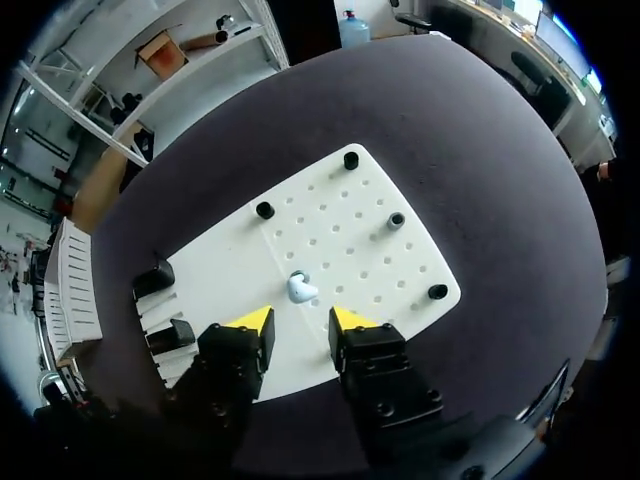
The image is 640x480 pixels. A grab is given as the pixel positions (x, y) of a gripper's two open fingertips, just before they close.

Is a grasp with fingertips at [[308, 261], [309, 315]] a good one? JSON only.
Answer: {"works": true}

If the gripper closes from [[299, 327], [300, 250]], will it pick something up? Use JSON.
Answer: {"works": true}

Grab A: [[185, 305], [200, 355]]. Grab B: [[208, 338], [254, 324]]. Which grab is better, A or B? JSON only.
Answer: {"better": "A", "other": "finger_hits_object"}

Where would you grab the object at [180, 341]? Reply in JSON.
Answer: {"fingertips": [[186, 305], [200, 355]]}

